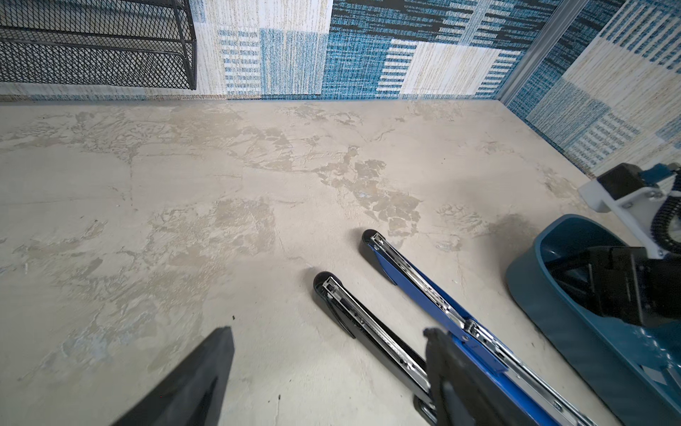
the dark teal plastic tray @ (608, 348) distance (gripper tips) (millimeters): 318
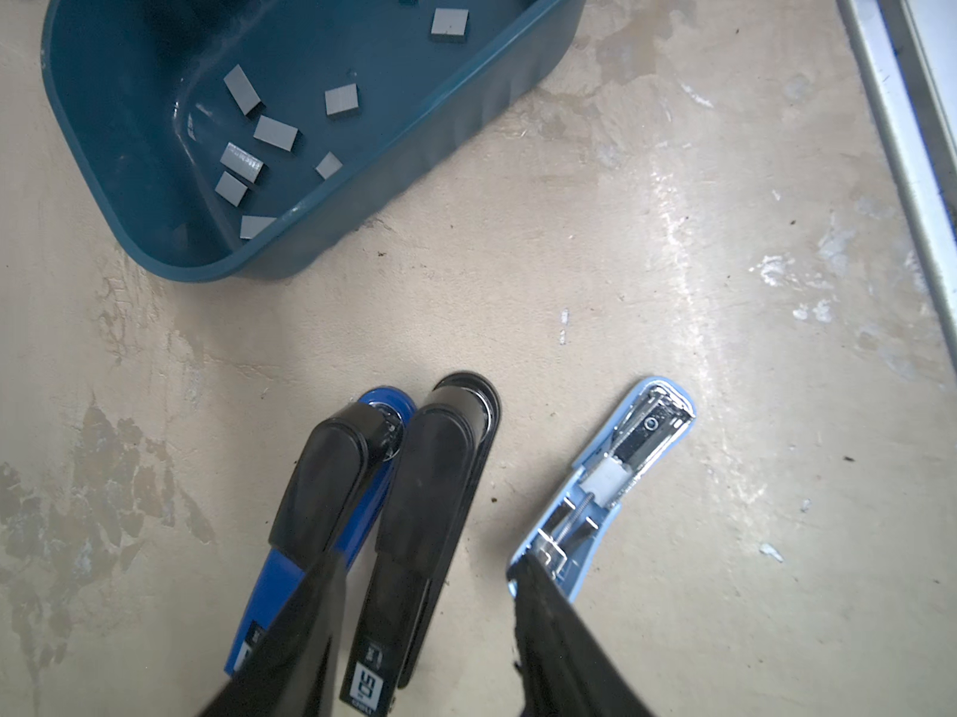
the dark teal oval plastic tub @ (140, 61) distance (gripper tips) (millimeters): 279
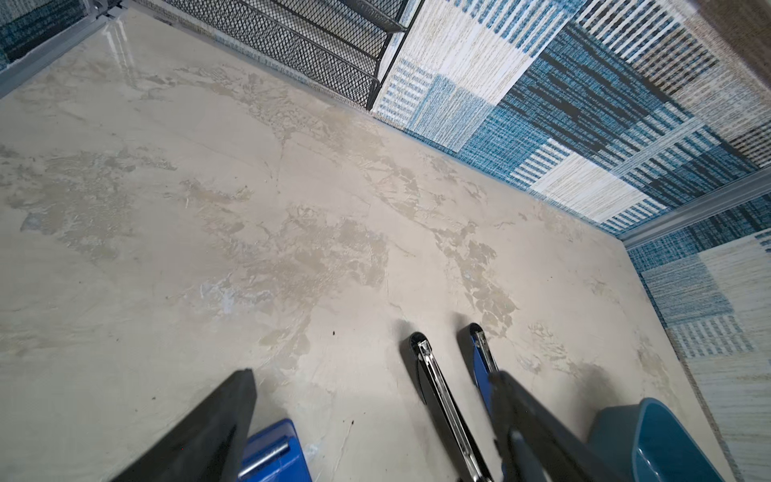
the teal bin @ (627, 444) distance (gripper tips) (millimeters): 409
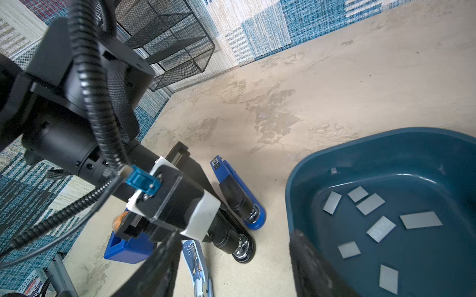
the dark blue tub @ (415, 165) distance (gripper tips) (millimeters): 215
